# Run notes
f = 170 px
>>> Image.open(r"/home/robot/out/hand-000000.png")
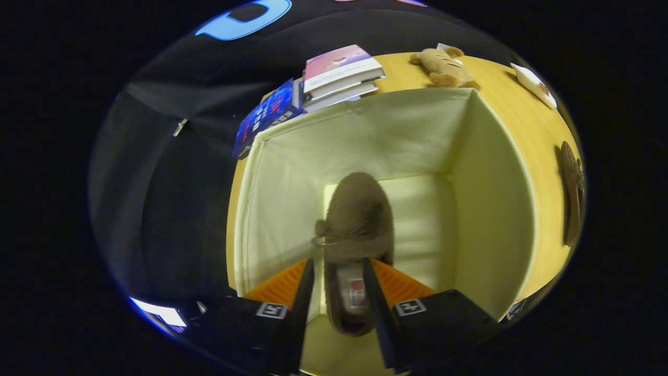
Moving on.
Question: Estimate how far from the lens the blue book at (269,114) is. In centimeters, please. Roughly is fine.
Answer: 33 centimetres

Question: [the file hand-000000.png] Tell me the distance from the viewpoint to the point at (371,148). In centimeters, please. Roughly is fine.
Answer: 17 centimetres

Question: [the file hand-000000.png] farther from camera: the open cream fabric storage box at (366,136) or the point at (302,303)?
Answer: the open cream fabric storage box at (366,136)

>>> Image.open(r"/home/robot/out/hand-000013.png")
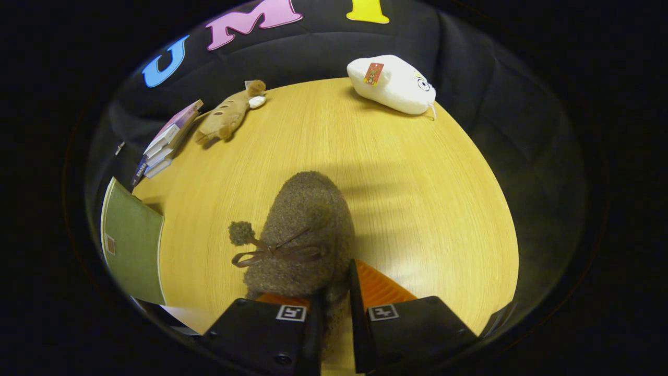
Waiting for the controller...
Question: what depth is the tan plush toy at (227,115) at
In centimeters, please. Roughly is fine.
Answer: 29 centimetres

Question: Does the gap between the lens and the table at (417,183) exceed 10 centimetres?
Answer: yes

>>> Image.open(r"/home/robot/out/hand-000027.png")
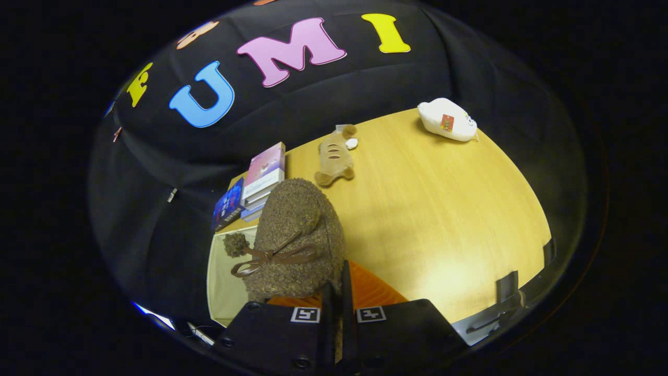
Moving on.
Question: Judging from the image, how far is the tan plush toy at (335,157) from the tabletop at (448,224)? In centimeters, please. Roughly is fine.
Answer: 37 centimetres

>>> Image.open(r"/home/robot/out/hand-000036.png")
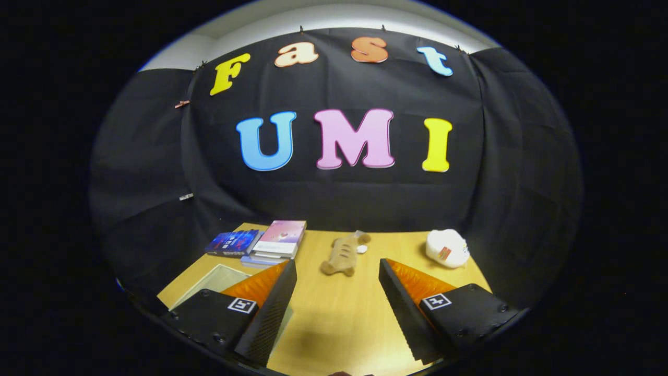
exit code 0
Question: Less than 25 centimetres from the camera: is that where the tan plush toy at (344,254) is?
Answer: no

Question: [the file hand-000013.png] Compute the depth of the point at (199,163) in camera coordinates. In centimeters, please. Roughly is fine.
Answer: 29 centimetres

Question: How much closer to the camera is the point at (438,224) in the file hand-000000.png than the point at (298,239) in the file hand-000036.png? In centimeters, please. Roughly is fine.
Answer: 40 centimetres

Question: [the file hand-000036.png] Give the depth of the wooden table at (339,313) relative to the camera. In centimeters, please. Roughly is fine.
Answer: 36 centimetres

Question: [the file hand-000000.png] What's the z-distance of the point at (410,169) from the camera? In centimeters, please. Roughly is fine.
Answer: 22 centimetres

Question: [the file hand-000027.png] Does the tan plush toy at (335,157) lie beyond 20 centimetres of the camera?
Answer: yes

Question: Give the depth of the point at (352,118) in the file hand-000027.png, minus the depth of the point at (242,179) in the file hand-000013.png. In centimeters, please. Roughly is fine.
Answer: 46 centimetres

